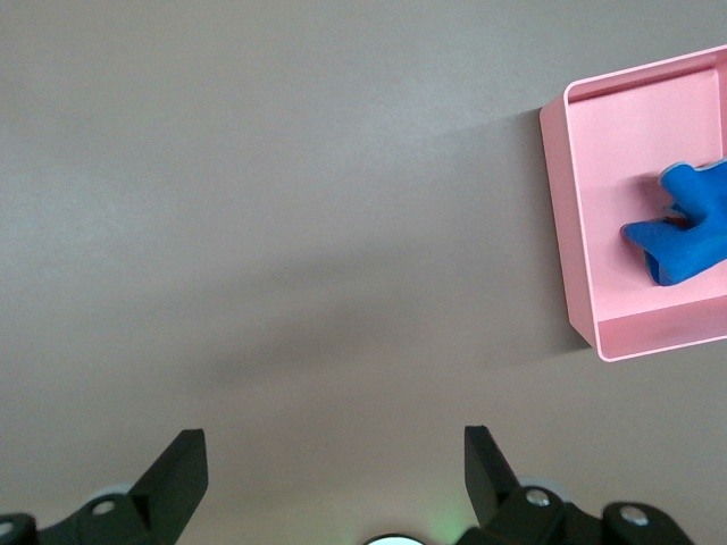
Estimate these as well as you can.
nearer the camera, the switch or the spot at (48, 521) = No switch visible
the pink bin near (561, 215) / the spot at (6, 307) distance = 0.780 metres
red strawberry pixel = Not in the image
